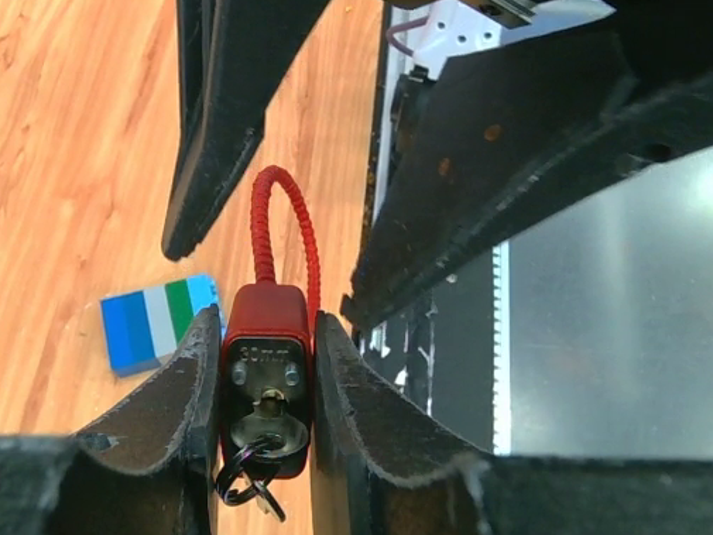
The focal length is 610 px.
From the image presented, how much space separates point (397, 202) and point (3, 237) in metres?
0.536

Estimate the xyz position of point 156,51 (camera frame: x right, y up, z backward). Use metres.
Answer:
(-0.230, 0.247, -0.667)

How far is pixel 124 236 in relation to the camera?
0.569 m

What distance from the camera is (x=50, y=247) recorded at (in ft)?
1.828

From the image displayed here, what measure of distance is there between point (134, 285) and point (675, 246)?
513 millimetres

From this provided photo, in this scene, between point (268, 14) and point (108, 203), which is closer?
point (268, 14)

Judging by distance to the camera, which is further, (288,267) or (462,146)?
(288,267)

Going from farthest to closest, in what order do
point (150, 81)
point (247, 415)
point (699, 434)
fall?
point (150, 81)
point (699, 434)
point (247, 415)

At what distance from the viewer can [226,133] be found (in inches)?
4.36

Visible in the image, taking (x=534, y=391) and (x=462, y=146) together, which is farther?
(x=534, y=391)

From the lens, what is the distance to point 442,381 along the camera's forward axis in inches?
21.29

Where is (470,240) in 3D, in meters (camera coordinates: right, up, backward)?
(0.024, 0.006, -0.135)

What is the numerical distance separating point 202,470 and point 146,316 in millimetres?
449

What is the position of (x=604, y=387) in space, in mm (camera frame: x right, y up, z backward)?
(209, -102, -555)

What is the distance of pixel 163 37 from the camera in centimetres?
67.5

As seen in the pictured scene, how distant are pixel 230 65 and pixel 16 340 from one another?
519 millimetres

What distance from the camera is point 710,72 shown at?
97 millimetres

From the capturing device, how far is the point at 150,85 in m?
0.646

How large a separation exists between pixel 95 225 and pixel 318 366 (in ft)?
1.717

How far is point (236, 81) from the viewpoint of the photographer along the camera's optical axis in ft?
0.330

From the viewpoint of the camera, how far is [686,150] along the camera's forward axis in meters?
0.113

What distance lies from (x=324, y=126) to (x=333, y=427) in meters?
0.580

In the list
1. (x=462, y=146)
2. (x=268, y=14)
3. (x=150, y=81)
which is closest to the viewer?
(x=268, y=14)
